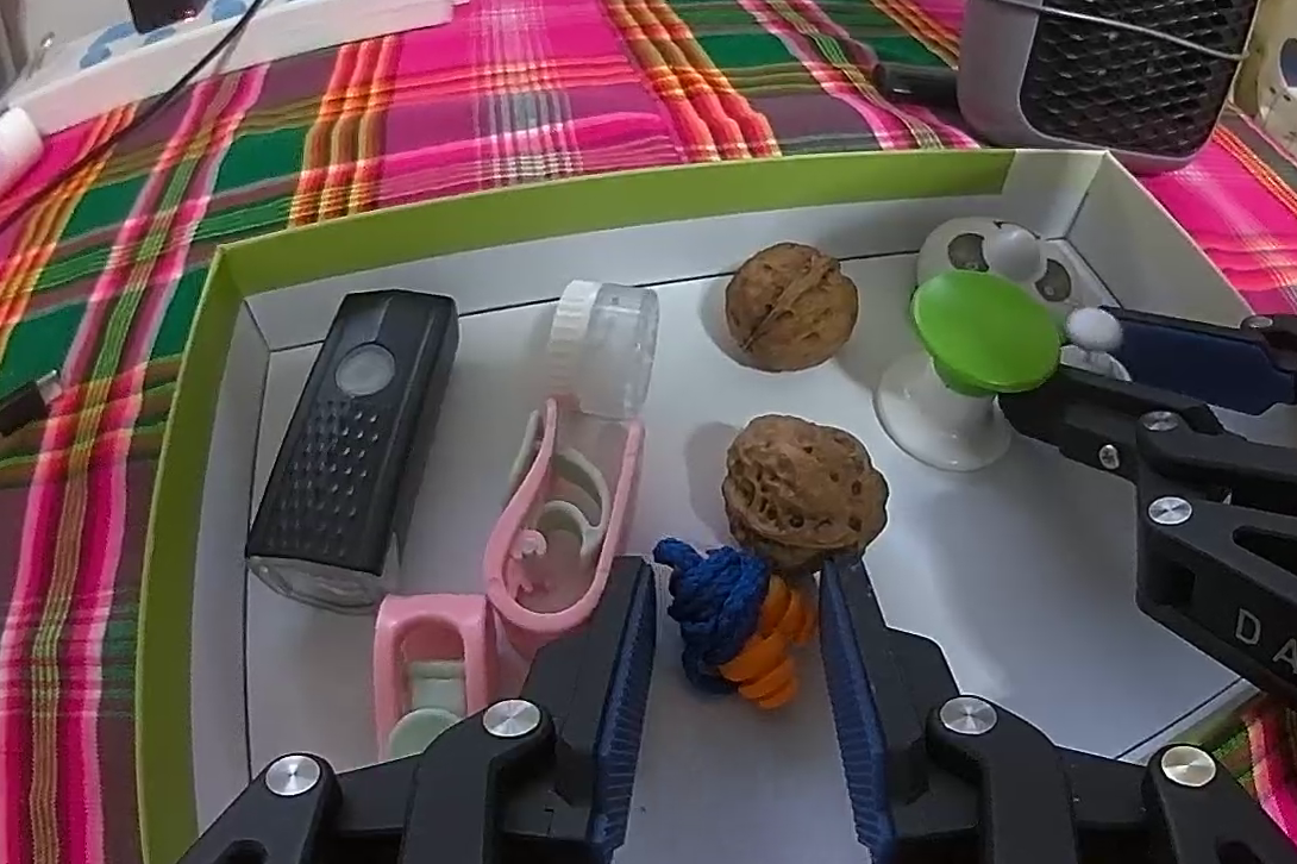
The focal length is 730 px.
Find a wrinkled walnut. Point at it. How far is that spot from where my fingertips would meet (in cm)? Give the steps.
Where the fingertips would meet: pixel (733, 581), depth ≈ 13.1 cm
Wrinkled walnut: pixel (801, 492), depth ≈ 12.1 cm
Forward = object depth − fingertip depth = 12.1 − 13.1 = -1.0 cm
Right of the fingertips ≈ 1.1 cm
Down from the fingertips ≈ -1.8 cm
Total distance = √(forward² + right² + down²) = √((-1.0)² + 1.1² + (-1.8)²) = 2.3 cm
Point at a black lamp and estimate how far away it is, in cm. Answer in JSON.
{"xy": [355, 438], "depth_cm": 11.9}
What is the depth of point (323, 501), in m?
0.110
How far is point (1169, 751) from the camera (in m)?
0.065
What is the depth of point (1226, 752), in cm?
11.4
